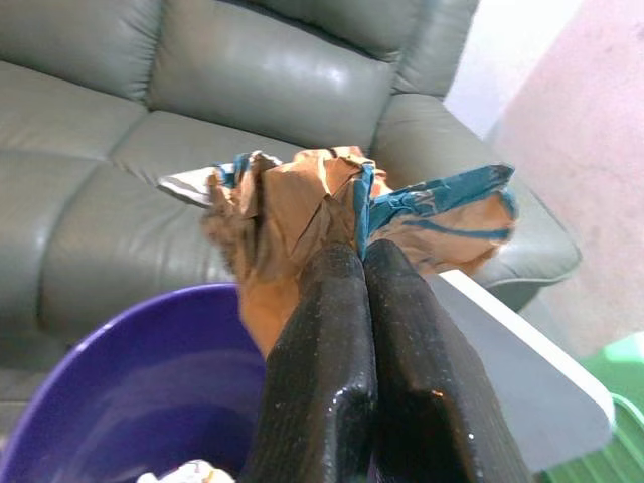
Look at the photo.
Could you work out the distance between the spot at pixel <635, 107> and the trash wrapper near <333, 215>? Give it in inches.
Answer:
About 45.5 inches.
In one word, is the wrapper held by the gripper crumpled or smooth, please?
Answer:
Crumpled
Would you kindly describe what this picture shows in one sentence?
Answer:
A dark gripper holds a crumpled brown and blue wrapper near a purple container, with a grey sofa in the background and a green container to the right.
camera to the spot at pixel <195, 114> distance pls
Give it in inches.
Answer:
That's 34.8 inches.
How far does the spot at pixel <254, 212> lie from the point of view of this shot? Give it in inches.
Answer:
I'd say 5.4 inches.
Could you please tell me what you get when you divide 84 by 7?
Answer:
Dividing 84 by 7 gives 12.
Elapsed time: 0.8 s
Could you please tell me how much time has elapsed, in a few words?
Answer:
0.8 seconds
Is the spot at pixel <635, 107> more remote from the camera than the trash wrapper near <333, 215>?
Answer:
yes
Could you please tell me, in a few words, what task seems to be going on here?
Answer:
Putting trash in a bin
